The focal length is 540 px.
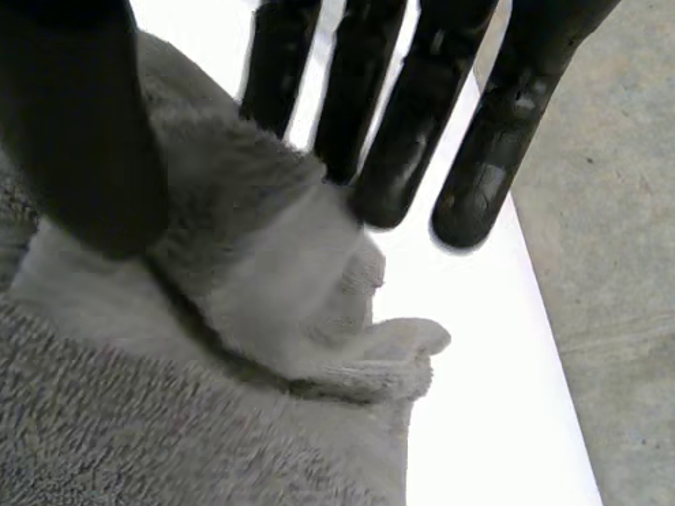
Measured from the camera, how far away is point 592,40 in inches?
27.76

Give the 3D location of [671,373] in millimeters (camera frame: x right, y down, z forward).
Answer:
(342, 123, 579)

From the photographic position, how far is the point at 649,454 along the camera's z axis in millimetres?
573

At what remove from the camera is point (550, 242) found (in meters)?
0.680

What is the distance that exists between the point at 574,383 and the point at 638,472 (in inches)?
4.03

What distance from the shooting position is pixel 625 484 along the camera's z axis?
580mm

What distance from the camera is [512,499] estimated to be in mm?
421

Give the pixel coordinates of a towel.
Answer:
[176, 498]

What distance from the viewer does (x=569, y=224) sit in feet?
2.200

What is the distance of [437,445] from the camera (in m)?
0.368

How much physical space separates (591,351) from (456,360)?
0.900 feet

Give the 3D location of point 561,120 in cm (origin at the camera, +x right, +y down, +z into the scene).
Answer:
(28.4, -16.9, 70.5)

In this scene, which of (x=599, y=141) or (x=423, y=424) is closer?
(x=423, y=424)

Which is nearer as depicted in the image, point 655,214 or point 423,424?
point 423,424

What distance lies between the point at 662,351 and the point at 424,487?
38.1 cm

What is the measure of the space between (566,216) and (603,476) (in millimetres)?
294

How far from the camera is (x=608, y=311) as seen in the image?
2.051 ft
